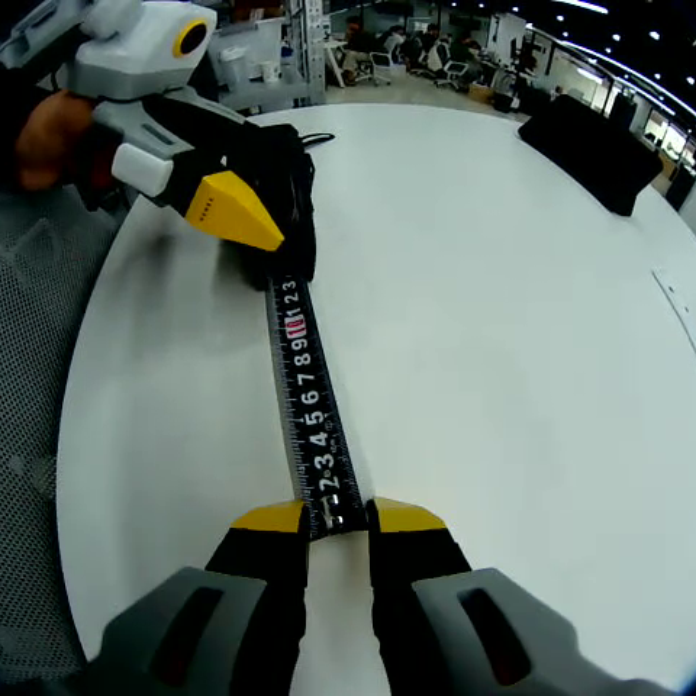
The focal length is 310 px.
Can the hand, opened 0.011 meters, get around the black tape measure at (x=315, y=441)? no
